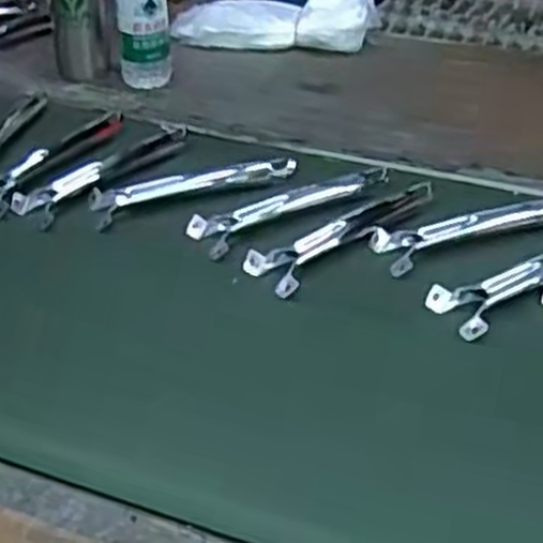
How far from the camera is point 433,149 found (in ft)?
3.169

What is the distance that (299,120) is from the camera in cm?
102.2

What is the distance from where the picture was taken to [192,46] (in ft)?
3.790

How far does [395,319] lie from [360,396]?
7.8 centimetres

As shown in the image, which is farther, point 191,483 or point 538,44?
point 538,44

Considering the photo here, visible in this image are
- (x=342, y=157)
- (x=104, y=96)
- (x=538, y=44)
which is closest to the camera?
(x=342, y=157)

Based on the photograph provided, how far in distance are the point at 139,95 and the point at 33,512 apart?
0.623 metres

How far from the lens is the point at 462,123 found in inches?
40.04

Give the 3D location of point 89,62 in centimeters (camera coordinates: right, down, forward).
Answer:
(-23.8, -27.2, 111.5)

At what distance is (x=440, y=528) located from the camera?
753mm

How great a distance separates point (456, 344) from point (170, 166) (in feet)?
1.201

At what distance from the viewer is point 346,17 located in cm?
116.8

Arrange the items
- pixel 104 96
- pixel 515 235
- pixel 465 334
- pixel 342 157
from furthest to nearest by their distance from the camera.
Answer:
1. pixel 104 96
2. pixel 342 157
3. pixel 515 235
4. pixel 465 334

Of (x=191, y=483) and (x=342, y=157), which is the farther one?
(x=342, y=157)

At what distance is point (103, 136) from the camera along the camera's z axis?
0.970 meters

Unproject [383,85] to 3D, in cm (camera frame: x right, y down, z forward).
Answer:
(14.0, -23.3, 109.0)

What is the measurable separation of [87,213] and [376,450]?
368mm

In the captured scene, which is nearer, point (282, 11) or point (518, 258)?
point (518, 258)

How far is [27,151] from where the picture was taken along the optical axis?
929mm

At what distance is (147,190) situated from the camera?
0.881 m

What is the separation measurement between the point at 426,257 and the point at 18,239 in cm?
40.0

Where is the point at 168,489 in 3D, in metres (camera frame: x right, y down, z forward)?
(-0.101, 0.215, 0.826)

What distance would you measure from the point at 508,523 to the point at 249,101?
0.582 meters
